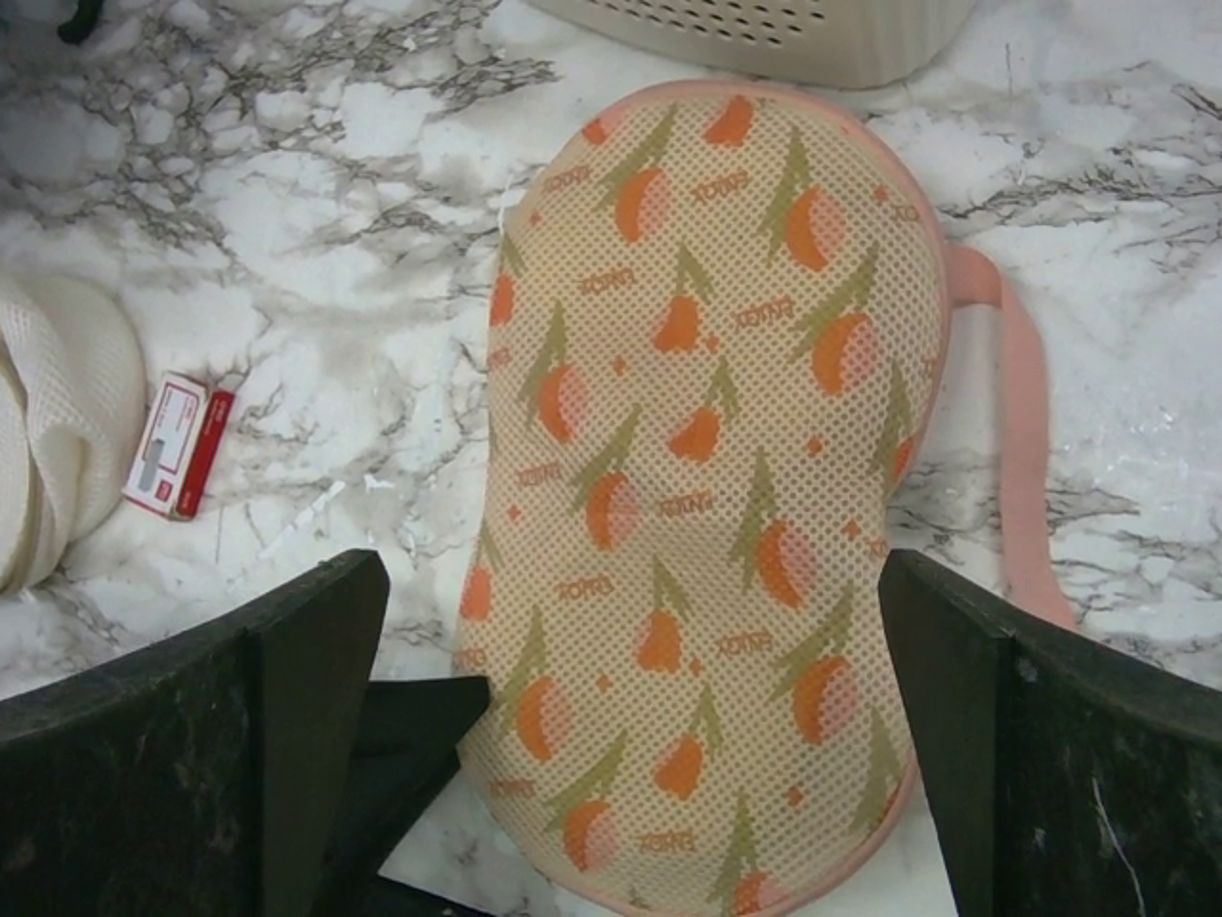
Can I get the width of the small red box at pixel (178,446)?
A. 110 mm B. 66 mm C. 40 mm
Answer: C.
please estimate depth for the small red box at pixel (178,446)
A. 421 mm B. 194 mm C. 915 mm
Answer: A.
